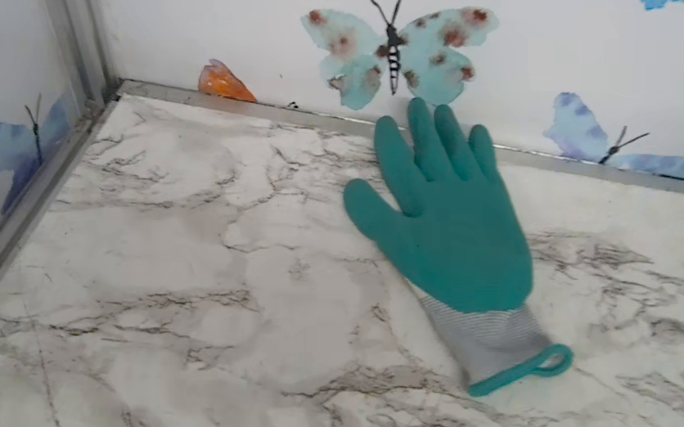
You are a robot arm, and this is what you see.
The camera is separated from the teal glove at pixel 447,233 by 39 cm.
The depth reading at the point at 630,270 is 40 cm.
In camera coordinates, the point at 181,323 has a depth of 34 cm.
